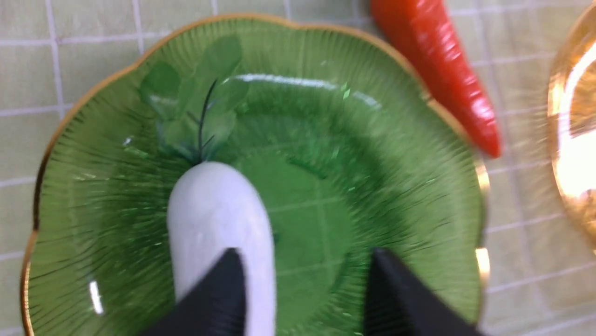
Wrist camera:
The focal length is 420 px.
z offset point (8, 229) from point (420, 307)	149 millimeters.
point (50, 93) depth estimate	248 millimeters.
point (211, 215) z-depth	205 millimeters.
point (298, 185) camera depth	273 millimeters.
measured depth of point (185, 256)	205 millimeters.
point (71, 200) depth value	213 millimeters.
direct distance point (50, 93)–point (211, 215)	130 millimeters.
